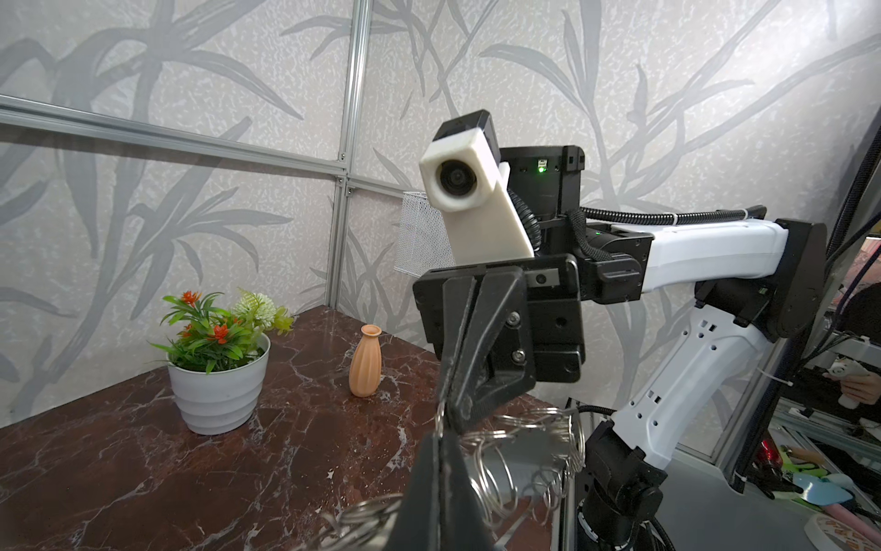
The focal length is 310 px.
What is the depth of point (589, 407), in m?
0.63
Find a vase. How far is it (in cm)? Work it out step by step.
Pixel: (365, 370)
Opposite edges: (362, 396), (371, 324)
Size in the image = sqrt((371 - 362)**2 + (396 - 324)**2) = 73 px
Actual size ~ 13.1 cm
Distance from the camera = focal length * actual size / size in the image = 310 * 13.1 / 73 = 55.6 cm
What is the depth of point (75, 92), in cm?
41.7
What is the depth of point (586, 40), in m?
0.63
